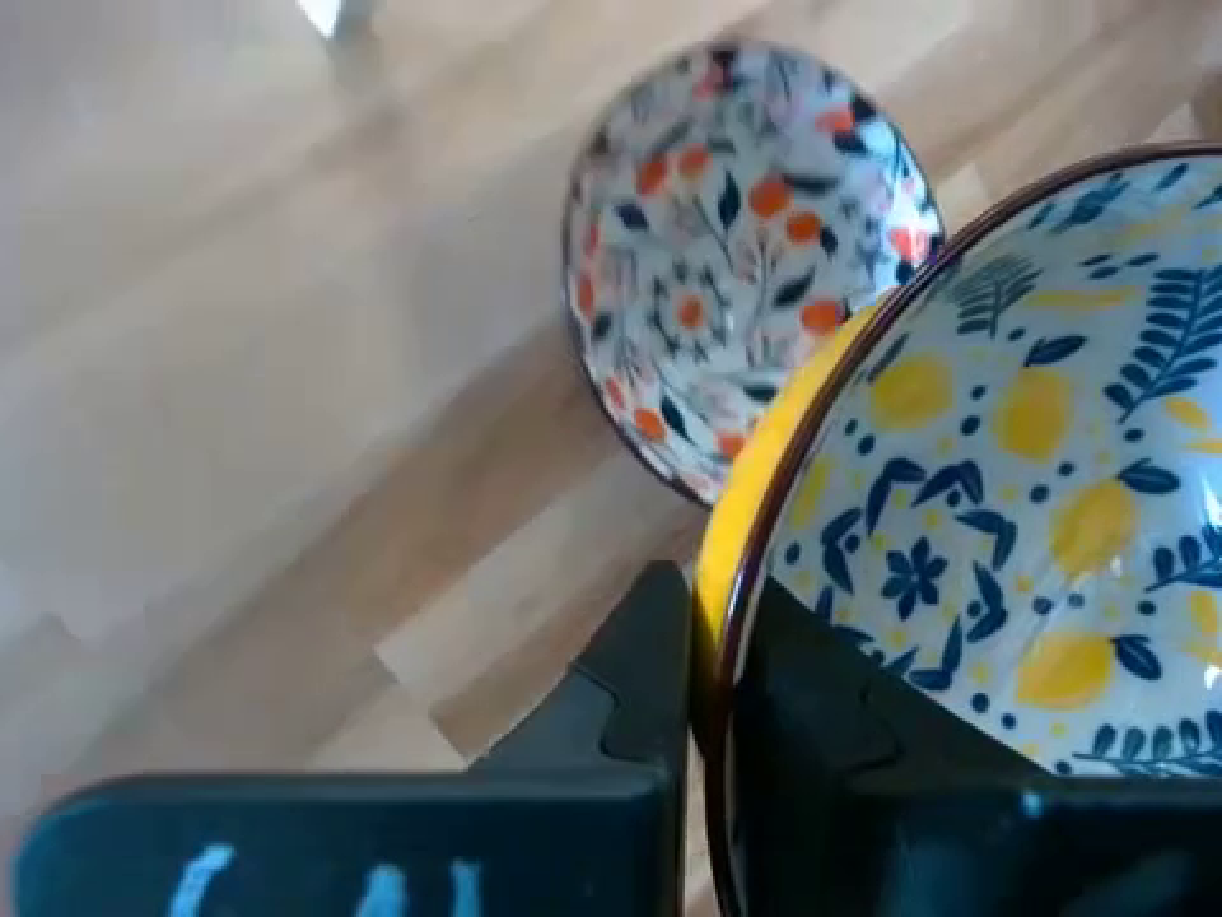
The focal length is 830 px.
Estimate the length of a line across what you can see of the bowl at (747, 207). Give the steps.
Actual size ≈ 10.6 cm
Opposite edges: (591, 381), (854, 86)
Size in pixels = √((854 − 591)² + (381 − 86)²) = 395 px
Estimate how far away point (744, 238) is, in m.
0.256
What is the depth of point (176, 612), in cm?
20.0
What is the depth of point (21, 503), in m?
0.185
